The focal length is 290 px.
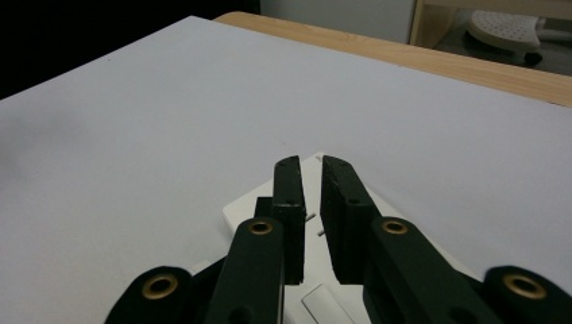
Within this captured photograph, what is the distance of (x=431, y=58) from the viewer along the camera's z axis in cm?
37.5

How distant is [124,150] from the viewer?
11.13 inches

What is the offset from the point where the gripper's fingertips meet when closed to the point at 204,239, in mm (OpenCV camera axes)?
(-65, 47, 90)

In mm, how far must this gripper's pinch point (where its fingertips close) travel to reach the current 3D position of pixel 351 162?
133

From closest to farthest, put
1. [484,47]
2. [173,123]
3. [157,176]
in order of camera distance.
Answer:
[157,176], [173,123], [484,47]

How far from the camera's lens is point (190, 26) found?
1.656 ft

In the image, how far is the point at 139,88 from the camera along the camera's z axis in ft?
1.208

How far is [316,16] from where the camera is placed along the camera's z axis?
1.482m

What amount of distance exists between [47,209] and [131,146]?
0.085 metres

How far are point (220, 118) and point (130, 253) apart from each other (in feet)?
0.503

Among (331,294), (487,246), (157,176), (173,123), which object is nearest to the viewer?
(331,294)

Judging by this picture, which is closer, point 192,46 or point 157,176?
point 157,176

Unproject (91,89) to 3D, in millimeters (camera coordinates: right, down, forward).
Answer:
(-255, -94, 382)

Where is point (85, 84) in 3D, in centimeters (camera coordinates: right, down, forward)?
(-27.1, -10.5, 39.4)

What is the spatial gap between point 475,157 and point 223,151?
20.8 centimetres

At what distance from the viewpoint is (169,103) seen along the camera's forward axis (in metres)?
0.336

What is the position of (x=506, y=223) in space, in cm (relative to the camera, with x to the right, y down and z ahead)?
(14.1, 3.9, 18.6)

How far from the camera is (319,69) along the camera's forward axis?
34.8 cm

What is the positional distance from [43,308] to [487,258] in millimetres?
272

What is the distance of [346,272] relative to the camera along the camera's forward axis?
7.8cm

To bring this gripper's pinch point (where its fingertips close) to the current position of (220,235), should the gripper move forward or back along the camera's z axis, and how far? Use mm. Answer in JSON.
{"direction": "forward", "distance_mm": 91}

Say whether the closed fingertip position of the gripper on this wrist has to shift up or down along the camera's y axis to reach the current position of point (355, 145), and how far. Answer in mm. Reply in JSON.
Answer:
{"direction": "up", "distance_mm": 21}

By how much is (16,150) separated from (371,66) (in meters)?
0.394

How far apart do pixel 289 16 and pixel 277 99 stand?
145.2 centimetres

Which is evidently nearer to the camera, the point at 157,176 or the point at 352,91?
the point at 157,176

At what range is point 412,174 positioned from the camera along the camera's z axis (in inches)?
8.75
